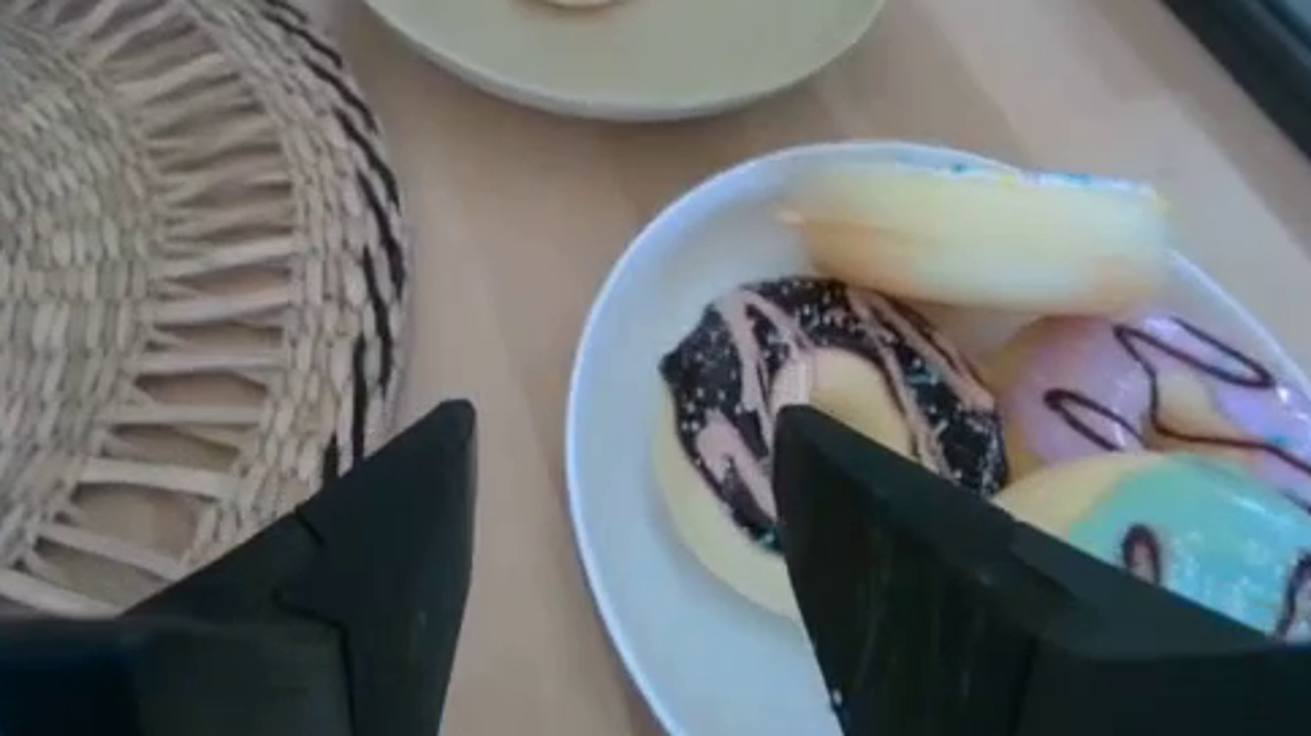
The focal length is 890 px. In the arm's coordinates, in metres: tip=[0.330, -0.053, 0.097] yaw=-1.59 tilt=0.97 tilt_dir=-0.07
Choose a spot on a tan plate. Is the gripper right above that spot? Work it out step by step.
Tan plate: at (731, 25)
Going straight down, the gripper lands at: (556, 666)
Error right in the image ≈ 0.060 m
Error up in the image ≈ 0.206 m
Image right, in the arm's axes = (cos(yaw), sin(yaw)) = (cos(-1.59), sin(-1.59)) = (-0.019, -1.000)
Image up, in the arm's axes = (-sin(yaw), cos(yaw)) = (1.000, -0.019)
Move = error right · image right + error up · image up = 0.060 · (-0.019, -1.000) + 0.206 · (1.000, -0.019) = (0.205, -0.064) m
New position = tip + move = (0.330, -0.053) + (0.205, -0.064) = (0.535, -0.117) m
Length of the move = √(0.205² + (-0.064)²) = 0.215 m
Lined up (within 0.02 m)? 0.215 ≥ 0.02, so no
